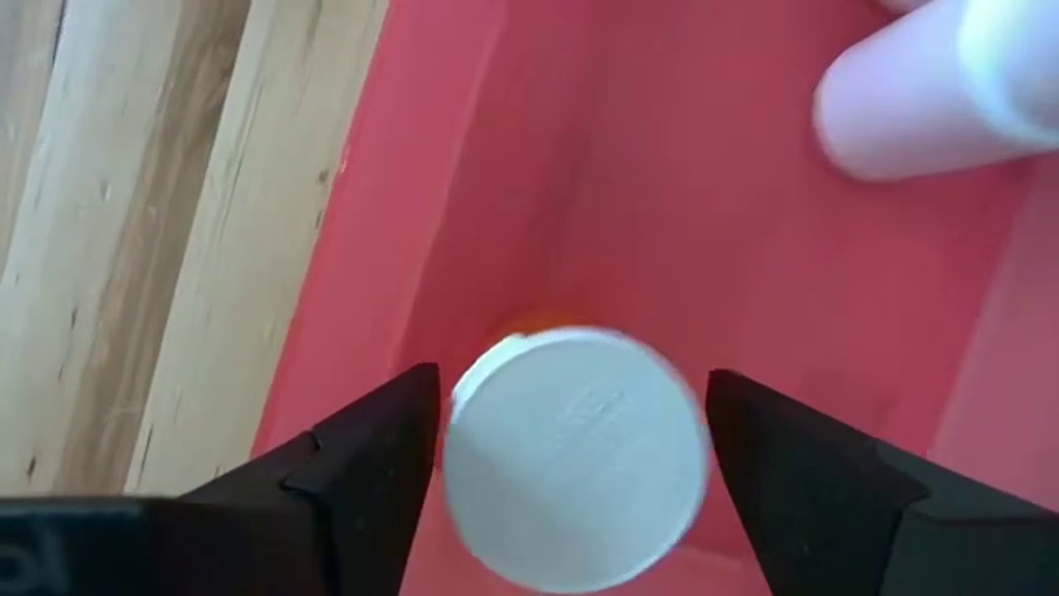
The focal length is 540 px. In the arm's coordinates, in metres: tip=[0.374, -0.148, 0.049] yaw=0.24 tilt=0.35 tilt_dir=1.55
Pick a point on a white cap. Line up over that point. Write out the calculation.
White cap: pixel (576, 456)
Going straight down, the gripper lands at: (583, 396)
Offset right in the image ≈ -0.004 m
Offset up in the image ≈ -0.007 m
Image right, in the arm's axes = (cos(yaw), sin(yaw)) = (cos(0.24), sin(0.24)) = (0.971, 0.238)
Image up, in the arm's axes = (-sin(yaw), cos(yaw)) = (-0.238, 0.971)
Move = offset right × image right + offset up × image up = -0.004 × (0.971, 0.238) + (-0.007) × (-0.238, 0.971) = (-0.002, -0.008) m
New position = tip + move = (0.374, -0.148) + (-0.002, -0.008) = (0.372, -0.156) m
Length of the move = √((-0.002)² + (-0.008)²) = 0.008 m
Lined up before the move (within 0.02 m)? 0.008 < 0.02, so yes
